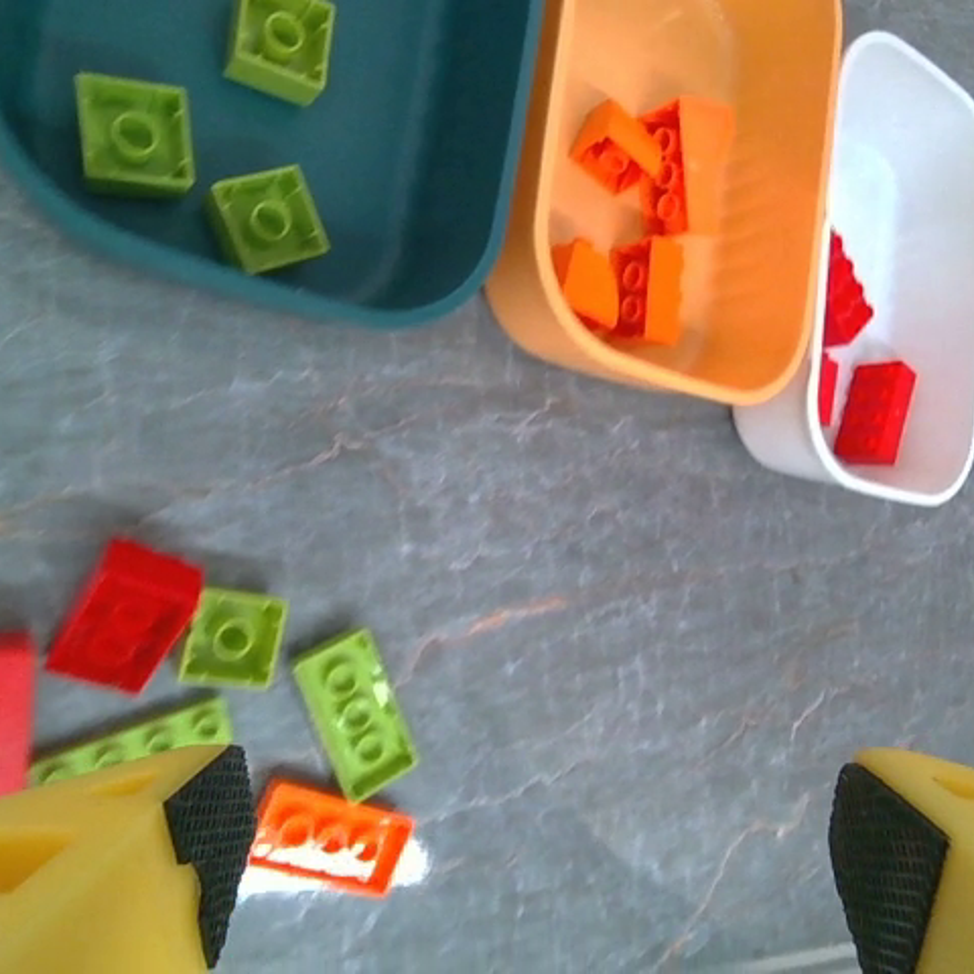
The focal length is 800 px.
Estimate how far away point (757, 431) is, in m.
0.421
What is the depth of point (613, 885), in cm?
41.0
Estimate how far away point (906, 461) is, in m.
0.487
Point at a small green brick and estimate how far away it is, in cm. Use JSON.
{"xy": [283, 39], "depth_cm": 28.9}
